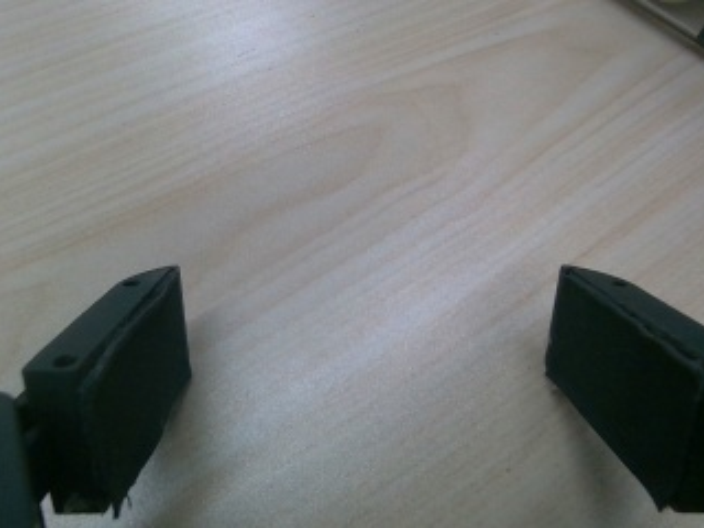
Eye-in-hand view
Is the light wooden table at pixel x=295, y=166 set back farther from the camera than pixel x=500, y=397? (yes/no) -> yes
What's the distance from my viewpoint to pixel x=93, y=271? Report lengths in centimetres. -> Roughly 11.9 cm from the viewpoint.
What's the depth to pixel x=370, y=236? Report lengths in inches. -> Close to 5.0 in.
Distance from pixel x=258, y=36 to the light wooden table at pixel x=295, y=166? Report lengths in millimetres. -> About 57 mm apart.
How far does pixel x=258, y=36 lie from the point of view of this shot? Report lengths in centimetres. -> About 16.1 cm from the camera.
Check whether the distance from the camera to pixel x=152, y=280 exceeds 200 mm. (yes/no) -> no
